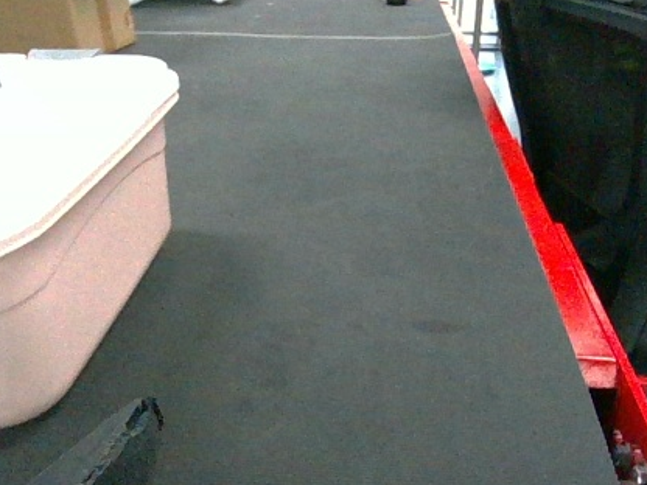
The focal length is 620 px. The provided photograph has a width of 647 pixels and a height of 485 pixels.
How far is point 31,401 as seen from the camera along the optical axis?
378mm

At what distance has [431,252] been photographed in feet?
1.915

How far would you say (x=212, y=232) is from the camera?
626 millimetres

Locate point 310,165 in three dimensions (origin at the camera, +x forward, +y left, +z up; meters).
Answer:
(0.786, 0.015, 0.095)

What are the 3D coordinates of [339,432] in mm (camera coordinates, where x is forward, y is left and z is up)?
(386, -11, -120)

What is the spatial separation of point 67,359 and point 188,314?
0.116 meters

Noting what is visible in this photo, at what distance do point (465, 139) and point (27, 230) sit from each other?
2.146ft

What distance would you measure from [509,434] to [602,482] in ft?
0.195

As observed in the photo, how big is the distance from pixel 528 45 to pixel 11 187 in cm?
92.8

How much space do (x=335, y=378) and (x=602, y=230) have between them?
0.752m

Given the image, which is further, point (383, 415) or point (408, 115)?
point (408, 115)

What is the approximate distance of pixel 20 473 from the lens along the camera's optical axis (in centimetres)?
36.5

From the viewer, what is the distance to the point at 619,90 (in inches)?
33.99

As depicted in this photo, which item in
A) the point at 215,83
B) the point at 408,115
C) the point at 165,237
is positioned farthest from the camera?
the point at 215,83

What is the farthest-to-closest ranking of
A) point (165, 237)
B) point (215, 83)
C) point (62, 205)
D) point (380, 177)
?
point (215, 83) → point (380, 177) → point (165, 237) → point (62, 205)

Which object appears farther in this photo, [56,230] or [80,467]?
[56,230]

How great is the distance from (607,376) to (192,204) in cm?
45.0

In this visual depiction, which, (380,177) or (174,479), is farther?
(380,177)

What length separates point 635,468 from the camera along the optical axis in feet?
1.278

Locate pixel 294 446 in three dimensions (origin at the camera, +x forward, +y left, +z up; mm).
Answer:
(377, 17, -126)

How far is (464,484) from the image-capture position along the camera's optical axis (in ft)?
1.155

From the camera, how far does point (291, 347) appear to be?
0.459 meters

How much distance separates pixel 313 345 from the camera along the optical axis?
0.461 meters
